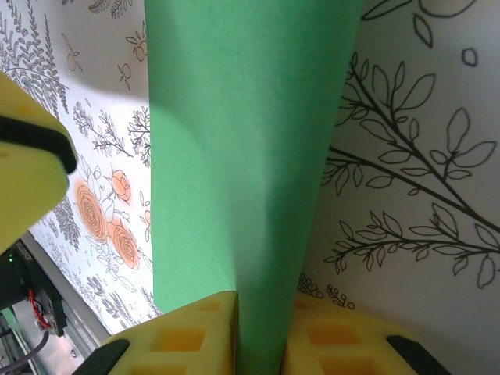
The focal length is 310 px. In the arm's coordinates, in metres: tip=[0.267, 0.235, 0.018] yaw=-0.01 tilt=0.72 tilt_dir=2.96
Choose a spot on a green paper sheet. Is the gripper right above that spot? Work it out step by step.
Green paper sheet: at (247, 73)
Spot straight below the gripper: (273, 289)
Gap right in the image: about -0.003 m
Gap up in the image: about 0.066 m
Image right, in the arm's axes = (cos(yaw), sin(yaw)) = (cos(-0.01), sin(-0.01)) = (1.000, -0.010)
Image up, in the arm's axes = (-sin(yaw), cos(yaw)) = (0.010, 1.000)
Move = gap right * image right + gap up * image up = -0.003 * (1.000, -0.010) + 0.066 * (0.010, 1.000) = (-0.002, 0.066) m
Target = tip + move = (0.267, 0.235) + (-0.002, 0.066) = (0.265, 0.301) m
Length of the move = sqrt((-0.002)^2 + 0.066^2) = 0.066 m
Lined up (within 0.02 m)? 0.066 >= 0.02, so no
